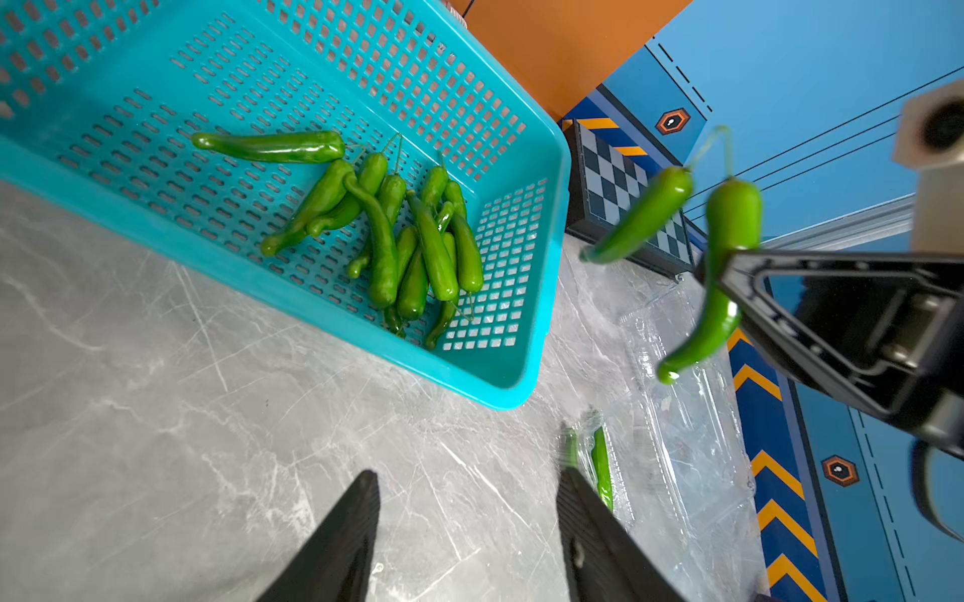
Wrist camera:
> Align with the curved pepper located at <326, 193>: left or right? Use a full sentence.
The curved pepper located at <326, 193> is positioned to the gripper's left.
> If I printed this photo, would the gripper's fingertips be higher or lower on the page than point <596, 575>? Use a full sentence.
In the photo, the gripper's fingertips appear higher than point <596, 575>.
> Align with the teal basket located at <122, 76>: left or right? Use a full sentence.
The teal basket located at <122, 76> is positioned to the gripper's left.
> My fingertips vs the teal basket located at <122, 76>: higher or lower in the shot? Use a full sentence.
The fingertips are lower in the shot.
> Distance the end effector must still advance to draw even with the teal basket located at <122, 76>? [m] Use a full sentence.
The forward offset of the teal basket located at <122, 76> from the gripper's fingertips along the gripper's axis is 0.198 metres.
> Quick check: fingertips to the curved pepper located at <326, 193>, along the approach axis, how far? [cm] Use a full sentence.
Counting only the direction the gripper points, the curved pepper located at <326, 193> is ahead of the jaw tips by 20.6 centimetres.
